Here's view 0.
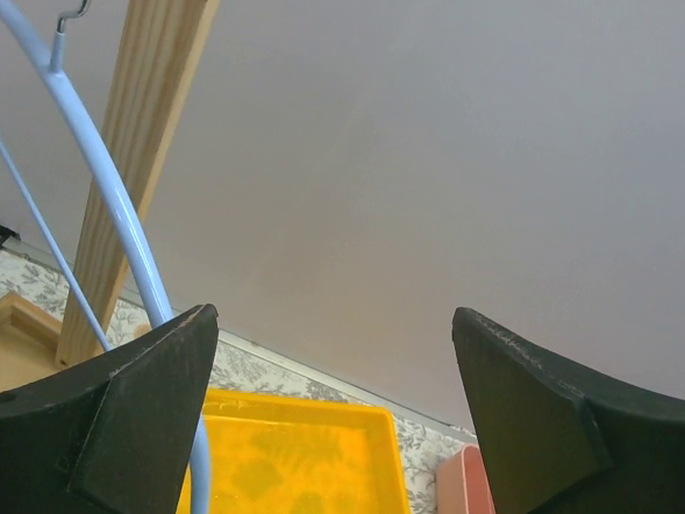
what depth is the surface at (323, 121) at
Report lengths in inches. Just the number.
20.3

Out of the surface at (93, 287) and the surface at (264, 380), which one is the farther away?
surface at (264, 380)

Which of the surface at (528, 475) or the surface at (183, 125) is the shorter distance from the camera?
surface at (528, 475)

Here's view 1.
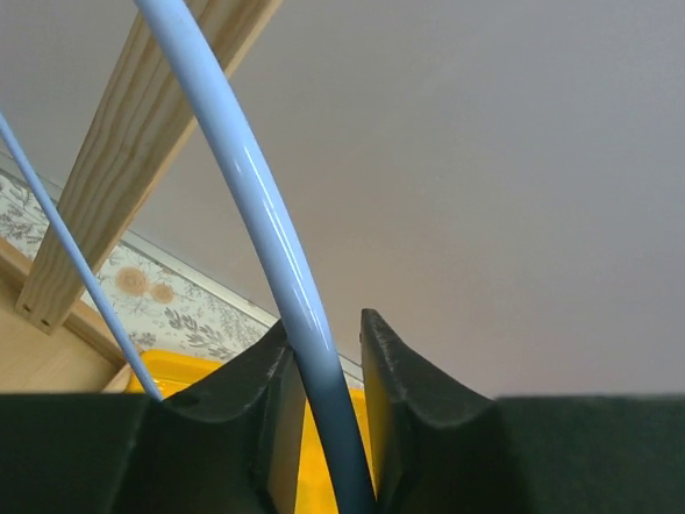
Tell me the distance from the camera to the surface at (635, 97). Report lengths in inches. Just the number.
14.7

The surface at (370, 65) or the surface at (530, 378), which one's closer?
surface at (370, 65)

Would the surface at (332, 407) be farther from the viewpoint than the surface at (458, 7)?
No

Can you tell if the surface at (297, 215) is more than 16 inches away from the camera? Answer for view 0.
Yes

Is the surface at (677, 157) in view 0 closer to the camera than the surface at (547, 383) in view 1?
Yes

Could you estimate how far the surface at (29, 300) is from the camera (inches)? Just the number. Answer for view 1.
17.8

